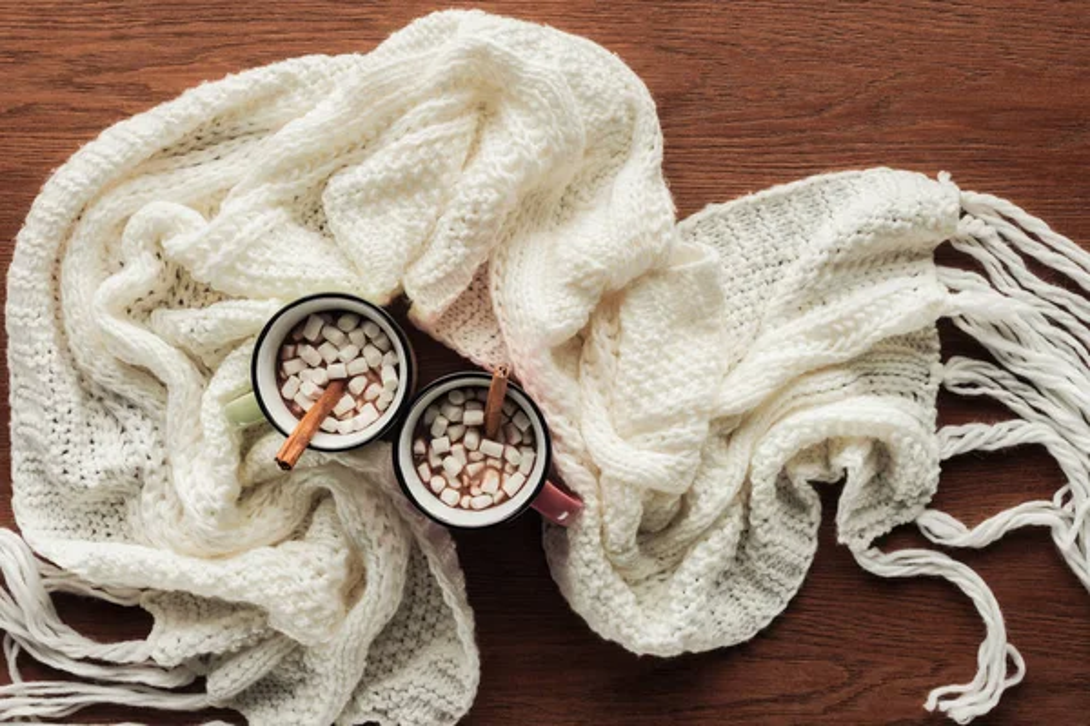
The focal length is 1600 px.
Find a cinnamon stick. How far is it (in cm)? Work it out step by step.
Position in the image: (309, 425)
Edges: (280, 467), (342, 380)
Apparent span = sqrt((342 - 280)^2 + (467 - 380)^2) = 107 px
Physical span: about 5.6 cm
Distance from the camera = focal length * physical span / apparent span = 1600 * 5.6 / 107 = 83.7 cm
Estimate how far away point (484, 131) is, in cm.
92.3
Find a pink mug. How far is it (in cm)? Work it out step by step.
Position in the image: (476, 460)
Edges: (406, 418), (578, 510)
Apparent span = sqrt((578 - 406)^2 + (510 - 418)^2) = 195 px
Physical span: about 10.6 cm
Distance from the camera = focal length * physical span / apparent span = 1600 * 10.6 / 195 = 87.0 cm
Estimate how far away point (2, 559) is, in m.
0.943
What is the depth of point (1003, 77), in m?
0.989
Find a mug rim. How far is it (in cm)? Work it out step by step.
Position in the image: (404, 369)
Edges: (255, 342), (411, 387)
Apparent span = sqrt((411 - 255)^2 + (387 - 342)^2) = 162 px
Physical span: about 8.7 cm
Distance from the camera = focal length * physical span / apparent span = 1600 * 8.7 / 162 = 85.9 cm
